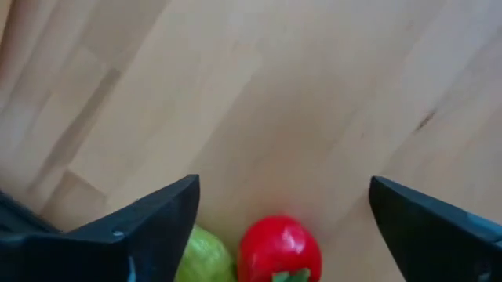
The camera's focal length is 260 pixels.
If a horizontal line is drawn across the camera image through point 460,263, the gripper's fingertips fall above it.
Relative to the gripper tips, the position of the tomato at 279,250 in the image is lower.
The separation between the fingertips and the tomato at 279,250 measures 10.2 centimeters.
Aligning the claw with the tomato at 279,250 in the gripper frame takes 0.9 centimeters right and 8.5 centimeters down.
